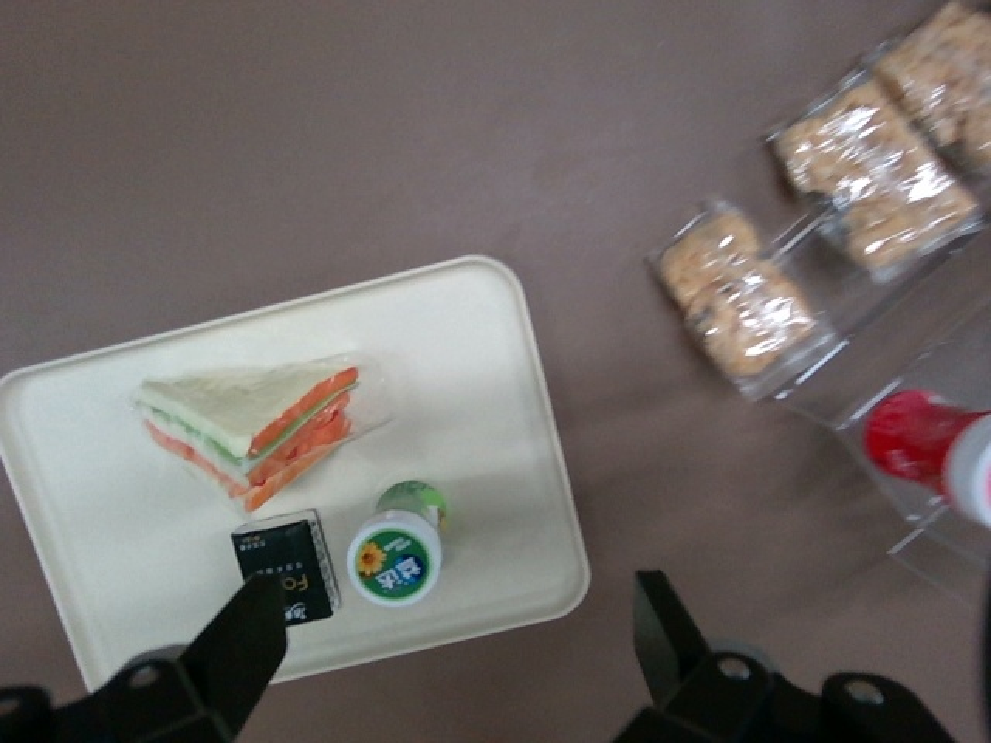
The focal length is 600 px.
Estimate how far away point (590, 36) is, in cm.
39.2
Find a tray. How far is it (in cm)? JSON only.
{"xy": [129, 533], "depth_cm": 43.5}
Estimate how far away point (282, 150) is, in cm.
40.1
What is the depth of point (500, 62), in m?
0.39
